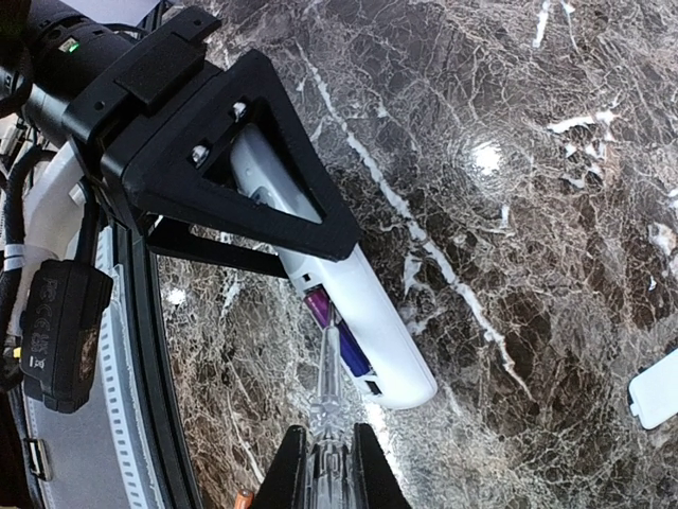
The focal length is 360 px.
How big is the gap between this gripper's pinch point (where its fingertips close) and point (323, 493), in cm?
3.2

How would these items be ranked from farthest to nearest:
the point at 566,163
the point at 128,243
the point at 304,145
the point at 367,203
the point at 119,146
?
the point at 128,243, the point at 367,203, the point at 566,163, the point at 304,145, the point at 119,146

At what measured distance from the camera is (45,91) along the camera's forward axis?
103 mm

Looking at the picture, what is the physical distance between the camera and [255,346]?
0.222m

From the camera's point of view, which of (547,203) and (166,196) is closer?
(166,196)

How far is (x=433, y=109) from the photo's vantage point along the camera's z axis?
187mm

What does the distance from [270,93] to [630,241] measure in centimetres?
16.7

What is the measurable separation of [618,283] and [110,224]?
43.0cm

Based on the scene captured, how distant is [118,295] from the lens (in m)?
0.308

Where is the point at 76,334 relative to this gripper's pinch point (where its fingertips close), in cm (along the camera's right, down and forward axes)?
(-8.3, -2.6, 0.4)

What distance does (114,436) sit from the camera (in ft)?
0.960

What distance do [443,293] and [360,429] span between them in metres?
0.101

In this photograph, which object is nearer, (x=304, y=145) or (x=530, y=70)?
(x=304, y=145)

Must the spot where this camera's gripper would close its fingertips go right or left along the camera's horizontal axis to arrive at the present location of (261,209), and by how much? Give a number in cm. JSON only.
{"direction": "left", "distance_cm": 2.2}

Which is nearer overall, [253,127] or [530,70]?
[253,127]

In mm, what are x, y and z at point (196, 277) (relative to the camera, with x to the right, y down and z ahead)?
(-99, 16, 259)

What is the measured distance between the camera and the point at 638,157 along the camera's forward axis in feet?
0.421

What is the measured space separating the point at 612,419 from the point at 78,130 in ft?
0.759

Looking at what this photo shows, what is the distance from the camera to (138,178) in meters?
0.089

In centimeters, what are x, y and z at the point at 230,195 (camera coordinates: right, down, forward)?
(-3.0, -1.8, 10.7)

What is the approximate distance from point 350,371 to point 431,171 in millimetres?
109

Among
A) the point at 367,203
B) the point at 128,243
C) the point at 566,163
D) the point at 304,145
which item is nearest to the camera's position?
the point at 304,145

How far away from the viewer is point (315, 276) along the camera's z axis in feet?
0.474

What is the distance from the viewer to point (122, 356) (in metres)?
0.296

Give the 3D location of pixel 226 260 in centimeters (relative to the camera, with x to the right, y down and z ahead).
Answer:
(-4.8, 0.2, 16.5)

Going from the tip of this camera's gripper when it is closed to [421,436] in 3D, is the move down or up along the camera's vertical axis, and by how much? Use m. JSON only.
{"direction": "down", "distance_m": 0.039}

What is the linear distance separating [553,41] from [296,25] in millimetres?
195
